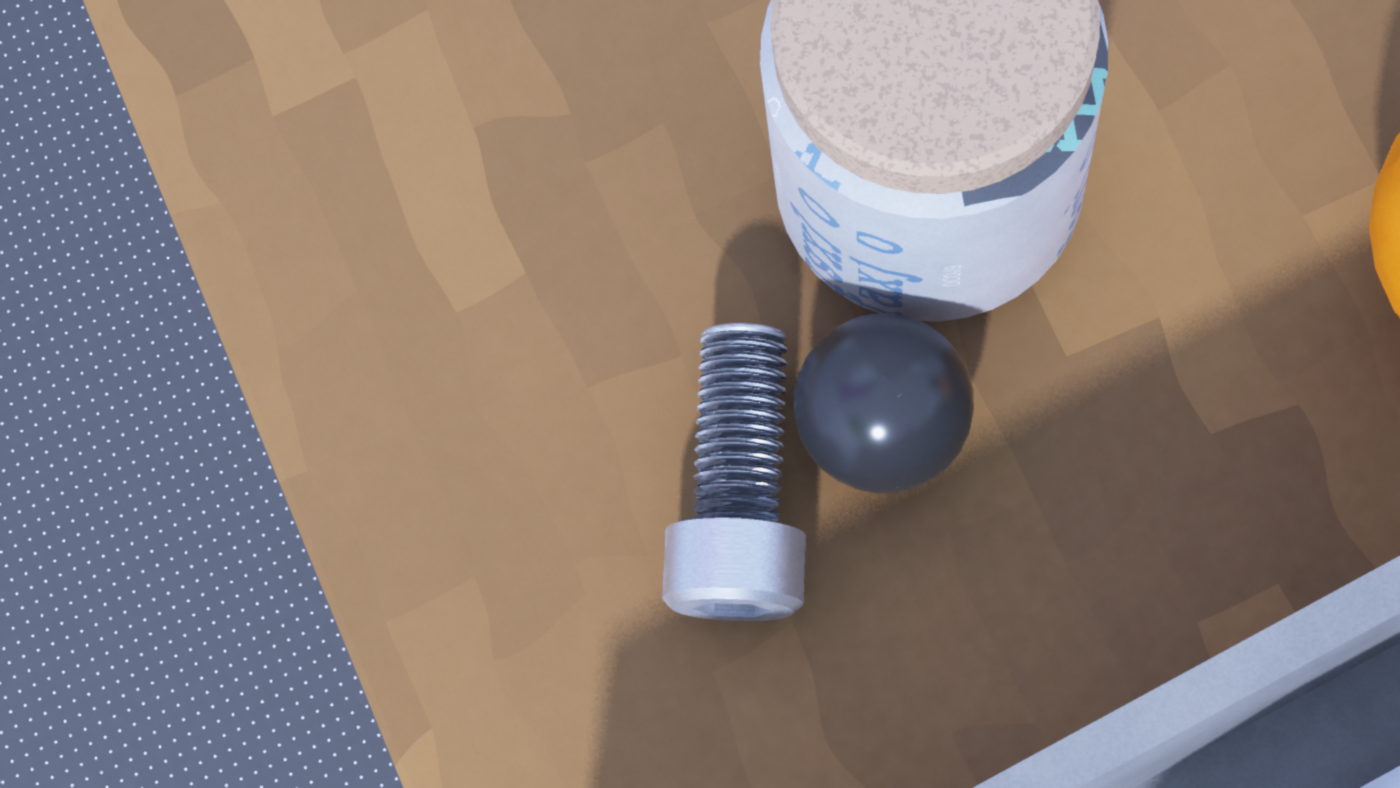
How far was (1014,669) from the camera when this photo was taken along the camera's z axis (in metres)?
0.66

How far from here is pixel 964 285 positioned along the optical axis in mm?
649

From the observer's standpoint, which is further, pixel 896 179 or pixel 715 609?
pixel 715 609

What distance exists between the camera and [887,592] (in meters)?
0.67

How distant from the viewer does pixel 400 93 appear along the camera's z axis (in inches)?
27.67

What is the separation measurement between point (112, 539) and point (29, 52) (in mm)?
286

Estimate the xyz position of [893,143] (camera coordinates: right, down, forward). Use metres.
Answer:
(0.038, -0.049, 0.584)

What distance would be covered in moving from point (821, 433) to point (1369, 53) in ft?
0.54

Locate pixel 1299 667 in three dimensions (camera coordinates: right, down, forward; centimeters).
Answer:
(11.7, 5.3, 58.0)

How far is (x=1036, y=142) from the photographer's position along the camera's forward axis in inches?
23.01

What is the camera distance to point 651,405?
0.68 metres

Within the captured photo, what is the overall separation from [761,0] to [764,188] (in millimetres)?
47

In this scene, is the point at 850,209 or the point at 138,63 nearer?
the point at 850,209

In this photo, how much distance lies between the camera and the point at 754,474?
65.2cm

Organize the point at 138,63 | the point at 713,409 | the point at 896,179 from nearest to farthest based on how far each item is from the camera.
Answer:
the point at 896,179 < the point at 713,409 < the point at 138,63

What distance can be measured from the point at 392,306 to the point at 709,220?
0.08m

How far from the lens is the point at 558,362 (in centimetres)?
68.4
